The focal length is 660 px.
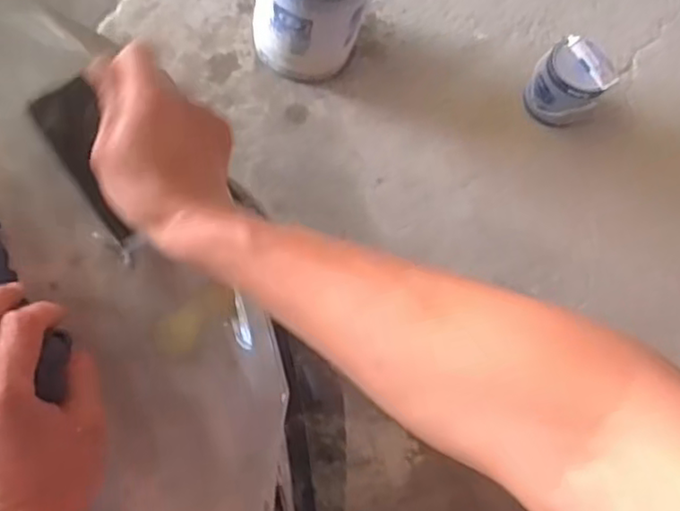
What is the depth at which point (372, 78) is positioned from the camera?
5.802 feet

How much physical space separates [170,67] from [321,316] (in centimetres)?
142.2

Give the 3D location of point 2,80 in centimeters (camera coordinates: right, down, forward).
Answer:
(-25.5, -13.2, 46.4)

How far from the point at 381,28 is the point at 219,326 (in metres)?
1.55

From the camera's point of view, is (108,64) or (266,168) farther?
(266,168)

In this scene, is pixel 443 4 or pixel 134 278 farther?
pixel 443 4

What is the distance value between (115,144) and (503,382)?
0.27 m

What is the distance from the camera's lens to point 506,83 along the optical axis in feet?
5.98

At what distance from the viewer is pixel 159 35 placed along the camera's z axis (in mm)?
1688

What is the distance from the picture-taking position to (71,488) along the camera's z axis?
33.9 cm

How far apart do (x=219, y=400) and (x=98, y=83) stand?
9.08 inches

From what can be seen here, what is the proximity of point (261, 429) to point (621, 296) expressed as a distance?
4.715ft

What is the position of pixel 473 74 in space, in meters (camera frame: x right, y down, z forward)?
(0.364, -0.499, 1.820)

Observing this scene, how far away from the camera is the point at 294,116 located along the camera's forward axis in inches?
65.98

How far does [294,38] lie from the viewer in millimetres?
1528

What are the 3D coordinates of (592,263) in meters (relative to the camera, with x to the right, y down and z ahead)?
(0.619, 0.015, 1.702)

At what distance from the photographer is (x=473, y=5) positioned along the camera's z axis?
1935 mm

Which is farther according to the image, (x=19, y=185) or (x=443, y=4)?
(x=443, y=4)

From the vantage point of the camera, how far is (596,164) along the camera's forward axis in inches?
70.95

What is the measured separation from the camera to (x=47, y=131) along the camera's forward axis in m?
0.43

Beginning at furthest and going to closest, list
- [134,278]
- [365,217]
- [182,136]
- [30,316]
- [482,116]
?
[482,116] > [365,217] > [134,278] > [182,136] > [30,316]

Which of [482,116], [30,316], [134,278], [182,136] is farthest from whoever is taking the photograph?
[482,116]

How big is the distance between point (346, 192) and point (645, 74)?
99.2cm
